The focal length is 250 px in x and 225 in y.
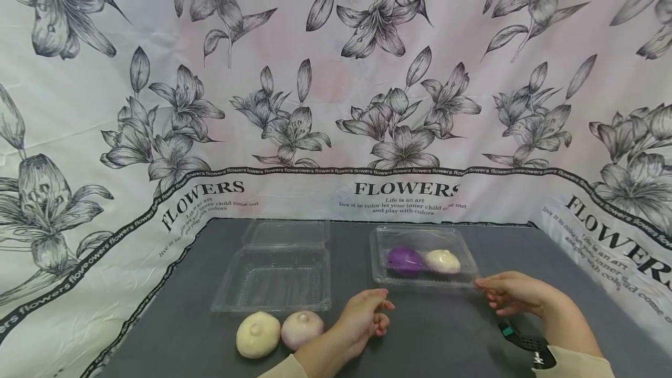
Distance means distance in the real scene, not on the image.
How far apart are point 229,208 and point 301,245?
284mm

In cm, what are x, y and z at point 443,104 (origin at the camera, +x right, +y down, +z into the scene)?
(26.8, -22.6, 60.8)

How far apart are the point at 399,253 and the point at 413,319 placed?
16.3 centimetres

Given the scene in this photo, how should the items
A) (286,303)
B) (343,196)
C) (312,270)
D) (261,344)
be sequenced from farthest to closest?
(343,196) > (312,270) > (286,303) > (261,344)

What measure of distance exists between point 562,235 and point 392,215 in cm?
45.2

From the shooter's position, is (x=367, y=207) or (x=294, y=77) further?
(x=367, y=207)

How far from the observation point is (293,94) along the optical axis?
59.2 cm

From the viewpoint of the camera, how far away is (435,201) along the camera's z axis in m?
0.747

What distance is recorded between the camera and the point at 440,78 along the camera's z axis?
57.1 centimetres

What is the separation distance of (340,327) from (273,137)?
19.21 inches

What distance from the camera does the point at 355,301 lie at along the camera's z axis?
45.5 centimetres

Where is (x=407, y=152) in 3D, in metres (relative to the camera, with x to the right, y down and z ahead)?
(0.202, -0.108, 0.670)

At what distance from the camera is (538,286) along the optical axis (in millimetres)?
445

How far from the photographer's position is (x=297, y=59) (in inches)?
21.88

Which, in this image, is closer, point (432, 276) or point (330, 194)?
point (432, 276)

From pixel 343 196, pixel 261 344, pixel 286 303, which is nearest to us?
pixel 261 344

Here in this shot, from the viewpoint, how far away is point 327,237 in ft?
2.247

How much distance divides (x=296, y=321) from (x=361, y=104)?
53.1 centimetres

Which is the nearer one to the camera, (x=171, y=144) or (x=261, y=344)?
(x=261, y=344)

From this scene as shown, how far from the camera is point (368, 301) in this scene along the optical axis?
44.9 centimetres

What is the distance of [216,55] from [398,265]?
2.159 ft

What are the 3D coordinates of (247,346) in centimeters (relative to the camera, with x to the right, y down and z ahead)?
(-14.5, 30.3, 44.4)

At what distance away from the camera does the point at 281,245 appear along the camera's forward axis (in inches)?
26.67
